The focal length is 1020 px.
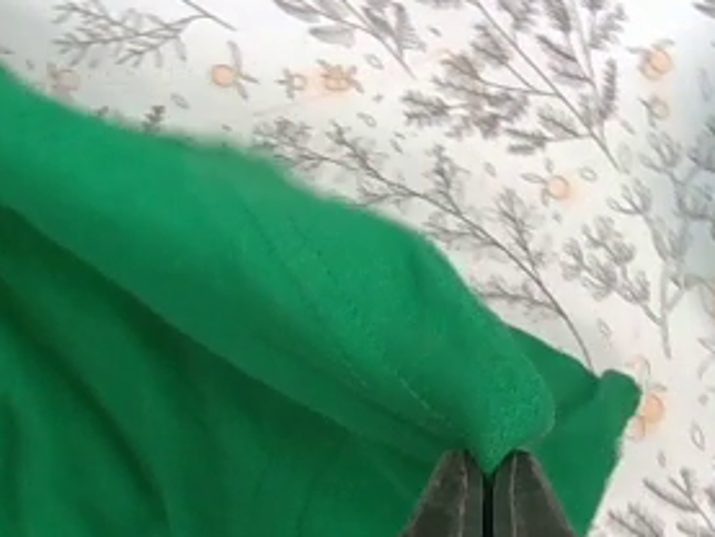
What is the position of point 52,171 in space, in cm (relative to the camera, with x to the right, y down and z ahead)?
(-6.6, -2.1, 23.8)

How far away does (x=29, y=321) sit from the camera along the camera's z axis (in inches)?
14.41

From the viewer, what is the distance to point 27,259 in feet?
1.186

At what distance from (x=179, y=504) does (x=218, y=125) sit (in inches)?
5.57

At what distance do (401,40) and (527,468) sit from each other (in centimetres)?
29.9

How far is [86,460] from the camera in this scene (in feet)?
1.190

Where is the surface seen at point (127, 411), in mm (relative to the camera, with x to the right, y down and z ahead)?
(-78, 50, 362)

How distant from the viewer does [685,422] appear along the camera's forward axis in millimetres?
390

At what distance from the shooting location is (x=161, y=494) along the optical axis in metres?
0.361

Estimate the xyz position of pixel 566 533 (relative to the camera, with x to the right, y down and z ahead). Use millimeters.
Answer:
(22, 28, 104)

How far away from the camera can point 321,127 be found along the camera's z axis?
1.312 ft

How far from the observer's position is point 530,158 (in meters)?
0.402

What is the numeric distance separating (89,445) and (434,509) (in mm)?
271

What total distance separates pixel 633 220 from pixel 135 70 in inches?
7.86

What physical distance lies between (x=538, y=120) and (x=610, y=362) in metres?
0.101

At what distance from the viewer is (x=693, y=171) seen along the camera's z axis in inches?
15.92

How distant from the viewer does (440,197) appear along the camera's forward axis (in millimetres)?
398

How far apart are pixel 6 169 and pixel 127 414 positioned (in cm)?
13.7
